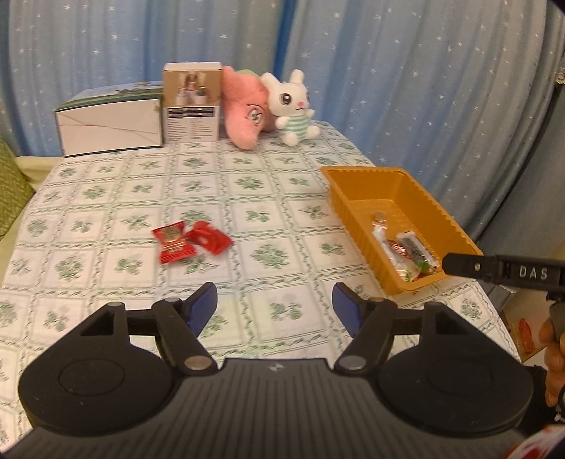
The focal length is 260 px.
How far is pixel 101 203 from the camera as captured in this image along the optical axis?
39.2 cm

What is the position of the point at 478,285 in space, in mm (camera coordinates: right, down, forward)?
(375, 116, 372)

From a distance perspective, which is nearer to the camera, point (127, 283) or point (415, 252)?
point (127, 283)

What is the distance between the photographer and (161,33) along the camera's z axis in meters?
0.656

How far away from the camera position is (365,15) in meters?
0.618

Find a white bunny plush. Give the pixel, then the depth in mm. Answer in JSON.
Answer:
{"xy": [292, 105], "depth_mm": 575}

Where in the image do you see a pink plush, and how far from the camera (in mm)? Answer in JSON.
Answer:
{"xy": [247, 113], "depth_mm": 583}

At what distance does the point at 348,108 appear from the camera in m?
0.856

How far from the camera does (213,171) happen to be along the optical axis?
0.506 m

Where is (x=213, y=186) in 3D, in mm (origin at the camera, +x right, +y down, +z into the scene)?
(-113, -66, 467)

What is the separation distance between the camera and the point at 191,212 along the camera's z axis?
16.34 inches

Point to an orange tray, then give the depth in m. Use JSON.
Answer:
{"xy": [441, 215], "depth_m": 0.418}

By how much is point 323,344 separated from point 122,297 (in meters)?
0.252

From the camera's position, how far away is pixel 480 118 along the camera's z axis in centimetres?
80.8

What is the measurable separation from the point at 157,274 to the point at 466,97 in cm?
117.3

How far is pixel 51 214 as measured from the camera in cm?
34.8

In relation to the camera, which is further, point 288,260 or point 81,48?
point 81,48

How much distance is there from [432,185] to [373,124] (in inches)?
18.02

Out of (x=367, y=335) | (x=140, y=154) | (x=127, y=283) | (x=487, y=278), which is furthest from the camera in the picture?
(x=140, y=154)

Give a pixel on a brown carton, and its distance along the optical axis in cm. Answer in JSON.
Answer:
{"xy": [190, 105], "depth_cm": 53.5}

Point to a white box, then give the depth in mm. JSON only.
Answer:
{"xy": [109, 121], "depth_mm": 474}

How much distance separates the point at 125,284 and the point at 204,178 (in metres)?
0.257
